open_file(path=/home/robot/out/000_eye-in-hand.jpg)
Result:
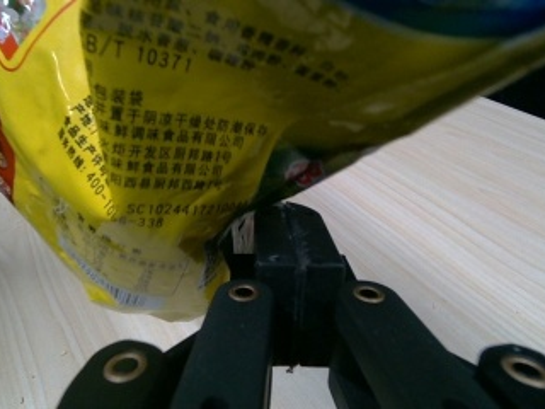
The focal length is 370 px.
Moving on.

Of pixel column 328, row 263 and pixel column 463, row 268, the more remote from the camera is pixel column 463, row 268.
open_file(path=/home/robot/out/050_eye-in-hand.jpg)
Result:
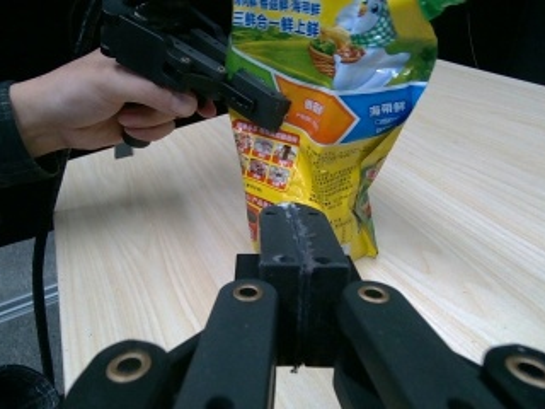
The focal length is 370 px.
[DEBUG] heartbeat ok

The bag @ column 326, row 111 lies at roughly 18.7 centimeters from the camera.
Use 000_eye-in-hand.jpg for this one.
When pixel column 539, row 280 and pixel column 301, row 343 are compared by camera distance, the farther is pixel column 539, row 280.
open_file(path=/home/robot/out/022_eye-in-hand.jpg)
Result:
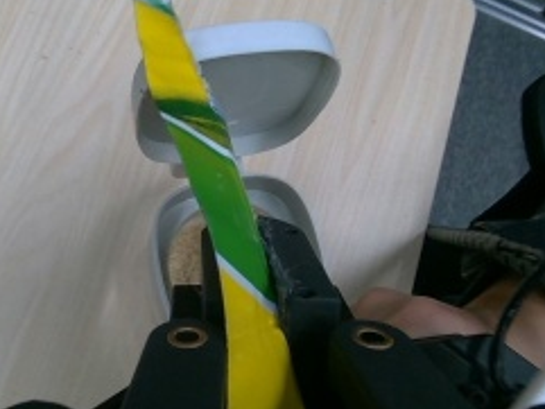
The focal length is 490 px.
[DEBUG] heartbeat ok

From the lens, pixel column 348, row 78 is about 37.9 centimeters away.
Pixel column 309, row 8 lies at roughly 38.7 centimeters from the camera.
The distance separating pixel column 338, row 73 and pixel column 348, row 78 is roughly 20.3 centimeters.
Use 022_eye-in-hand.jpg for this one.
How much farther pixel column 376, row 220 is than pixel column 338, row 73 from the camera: 16.8 centimeters.
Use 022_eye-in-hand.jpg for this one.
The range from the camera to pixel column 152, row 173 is 31.9 centimeters.
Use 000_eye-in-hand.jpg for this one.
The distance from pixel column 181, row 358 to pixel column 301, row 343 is 2.7 centimeters.
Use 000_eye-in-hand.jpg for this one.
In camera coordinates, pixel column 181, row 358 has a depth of 6.2 centimeters.
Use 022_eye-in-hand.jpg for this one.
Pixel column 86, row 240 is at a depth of 29.5 centimeters.
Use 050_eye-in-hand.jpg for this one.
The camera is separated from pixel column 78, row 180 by 39.6 centimeters.
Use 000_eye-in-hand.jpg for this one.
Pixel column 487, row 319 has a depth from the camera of 24.4 centimeters.
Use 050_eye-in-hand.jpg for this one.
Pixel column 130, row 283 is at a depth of 26.6 centimeters.
